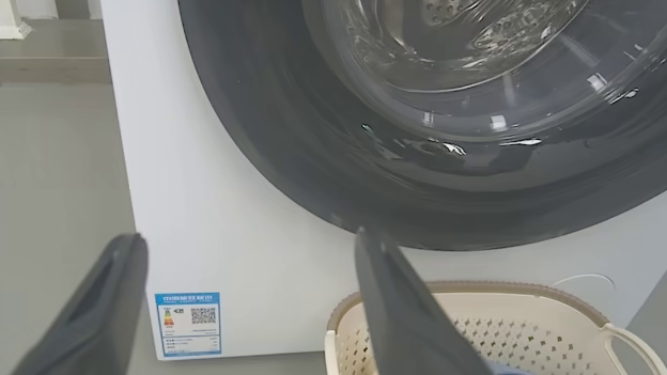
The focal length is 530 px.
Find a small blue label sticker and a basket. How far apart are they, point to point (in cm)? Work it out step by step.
Small blue label sticker: at (187, 311), depth ≈ 53.4 cm
Basket: at (529, 327), depth ≈ 55.2 cm
Gap in the image plane ≈ 35.5 cm
Depth gap = 55.2 - 53.4 = 1.8 cm
Total distance = sqrt(gap in the image plane^2 + depth gap^2) = sqrt(35.5^2 + 1.8^2) = 35.5 cm
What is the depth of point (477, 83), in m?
0.461
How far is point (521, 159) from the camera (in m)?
0.439
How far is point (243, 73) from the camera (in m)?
0.364
